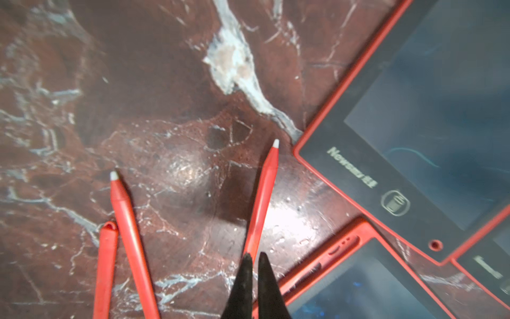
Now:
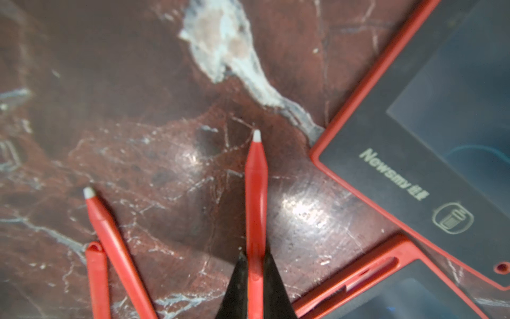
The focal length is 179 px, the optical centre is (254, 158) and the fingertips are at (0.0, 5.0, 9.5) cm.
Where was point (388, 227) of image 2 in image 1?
[351, 211]
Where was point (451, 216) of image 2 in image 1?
[394, 201]
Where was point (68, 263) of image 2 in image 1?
[80, 243]
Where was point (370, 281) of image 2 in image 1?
[340, 258]
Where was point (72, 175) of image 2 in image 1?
[101, 161]
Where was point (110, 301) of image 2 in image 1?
[113, 282]
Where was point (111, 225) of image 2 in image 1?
[128, 206]
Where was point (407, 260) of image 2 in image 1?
[366, 238]
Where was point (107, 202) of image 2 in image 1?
[127, 185]
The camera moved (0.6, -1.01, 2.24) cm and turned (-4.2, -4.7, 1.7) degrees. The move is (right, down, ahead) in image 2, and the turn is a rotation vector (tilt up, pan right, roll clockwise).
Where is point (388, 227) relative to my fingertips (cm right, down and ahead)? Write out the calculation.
In image 1: (351, 211)
Lens distortion: small
With the camera's turn undone = (351, 211) rotated by (4.2, 4.7, -1.7) degrees = (370, 196)
Shift in y = 196 - 227 = -31 px
Pixels from centre = 196 - 158 = 38 px
Depth = (focal length * move down - pixels from centre * move ahead) / shift = (179 * (-1.01) - 38 * 2.24) / (-31) = (-180.79 - 85.12) / (-31) = -265.91 / (-31) = 8.6 cm
Right of the camera ~ 6.4 cm
Down from the camera ~ 3.1 cm
From the fingertips = (right, down, depth) - fingertips = (6.4, 3.1, 8.6) - (0.0, 5.0, 9.5) = (6.4, -1.9, -0.9) cm
Would the fingertips close on that exact spot? no
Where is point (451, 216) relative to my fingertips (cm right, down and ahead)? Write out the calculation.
In image 1: (394, 201)
Lens distortion: small
With the camera's turn undone = (394, 201) rotated by (4.2, 4.7, -1.7) degrees = (418, 185)
Shift in x = 418 - 451 = -33 px
Pixels from centre = 418 - 254 = 164 px
Depth = (focal length * move right - pixels from centre * move ahead) / shift = (179 * 0.6 - 164 * 2.24) / (-33) = (107.4 - 367.36) / (-33) = -259.96 / (-33) = 7.9 cm
Right of the camera ~ 8.7 cm
Down from the camera ~ 2.4 cm
From the fingertips = (right, down, depth) - fingertips = (8.7, 2.4, 7.9) - (0.0, 5.0, 9.5) = (8.7, -2.6, -1.6) cm
Would the fingertips close on that exact spot? no
